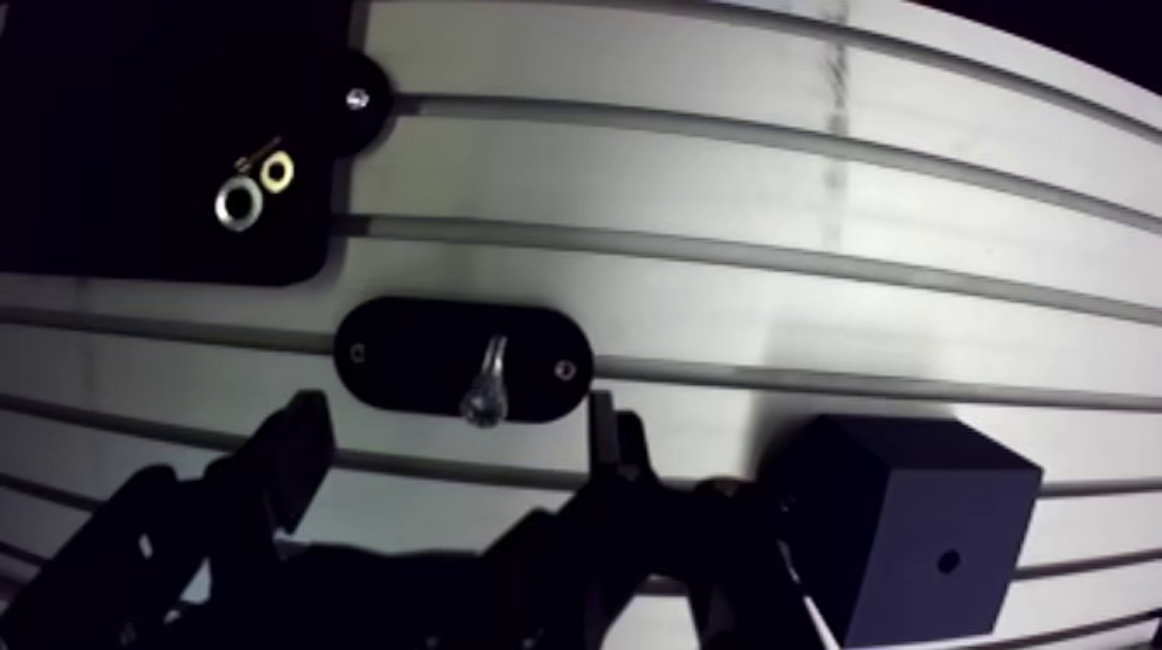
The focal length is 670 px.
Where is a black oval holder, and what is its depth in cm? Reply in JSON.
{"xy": [408, 339], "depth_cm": 25.2}
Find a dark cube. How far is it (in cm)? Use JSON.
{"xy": [901, 493], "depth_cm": 20.3}
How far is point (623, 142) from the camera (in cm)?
25.2
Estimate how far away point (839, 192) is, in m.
0.255
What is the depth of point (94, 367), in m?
0.266
